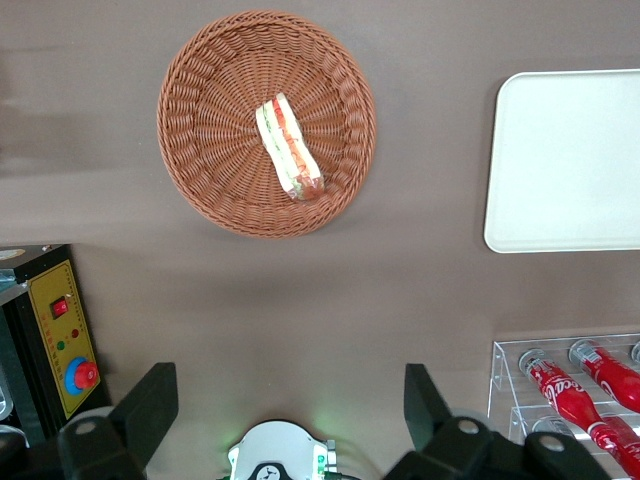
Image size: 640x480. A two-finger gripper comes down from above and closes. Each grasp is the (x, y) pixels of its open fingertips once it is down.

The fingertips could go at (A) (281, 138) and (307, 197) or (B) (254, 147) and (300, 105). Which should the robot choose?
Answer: B

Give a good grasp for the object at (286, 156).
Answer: [[268, 164], [325, 158]]

